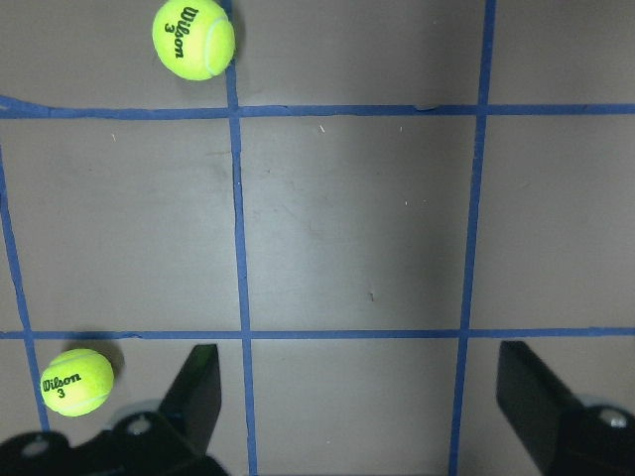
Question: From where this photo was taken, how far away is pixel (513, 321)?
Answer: 50.6 centimeters

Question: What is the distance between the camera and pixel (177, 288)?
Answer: 49.4 centimeters

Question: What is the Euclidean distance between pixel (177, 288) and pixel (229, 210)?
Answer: 10.4 centimeters

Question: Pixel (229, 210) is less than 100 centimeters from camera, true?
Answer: yes

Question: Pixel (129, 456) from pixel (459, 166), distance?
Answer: 42.3 centimeters

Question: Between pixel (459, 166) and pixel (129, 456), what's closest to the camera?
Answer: pixel (129, 456)

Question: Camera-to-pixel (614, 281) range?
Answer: 49.4 centimeters

